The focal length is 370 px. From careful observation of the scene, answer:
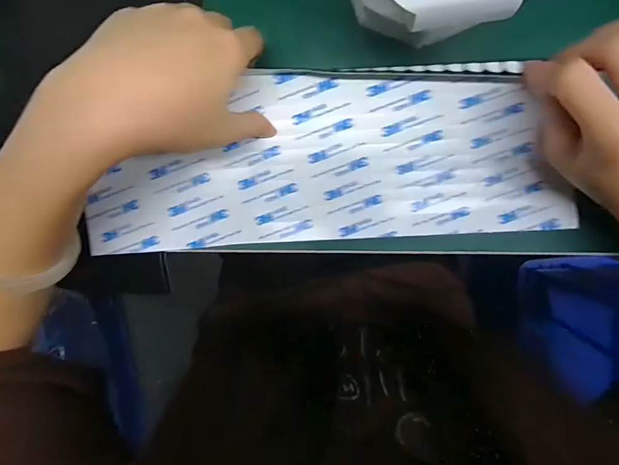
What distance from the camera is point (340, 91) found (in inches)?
9.29

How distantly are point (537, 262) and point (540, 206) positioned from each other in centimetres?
54.6

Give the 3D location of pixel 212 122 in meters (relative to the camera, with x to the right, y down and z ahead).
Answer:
(-0.049, -0.056, 0.190)

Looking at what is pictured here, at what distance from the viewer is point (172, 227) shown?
0.256 metres

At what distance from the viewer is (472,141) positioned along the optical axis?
246mm

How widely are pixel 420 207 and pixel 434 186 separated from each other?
1.7 cm

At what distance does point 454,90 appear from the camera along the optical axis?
232 millimetres

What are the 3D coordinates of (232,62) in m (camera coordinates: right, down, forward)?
(-0.039, -0.085, 0.187)

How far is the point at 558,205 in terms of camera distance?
249mm

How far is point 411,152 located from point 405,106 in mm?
30

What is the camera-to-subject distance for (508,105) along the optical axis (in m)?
0.236

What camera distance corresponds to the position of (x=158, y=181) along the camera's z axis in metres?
0.250

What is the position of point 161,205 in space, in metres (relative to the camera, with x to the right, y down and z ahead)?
(-0.100, -0.019, 0.252)

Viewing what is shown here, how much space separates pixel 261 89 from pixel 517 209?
0.188 metres

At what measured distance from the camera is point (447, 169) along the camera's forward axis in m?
0.250

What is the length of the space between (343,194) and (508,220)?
11.2 centimetres

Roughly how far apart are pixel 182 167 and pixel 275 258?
15.6 cm

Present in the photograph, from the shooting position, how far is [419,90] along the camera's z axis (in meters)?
0.234
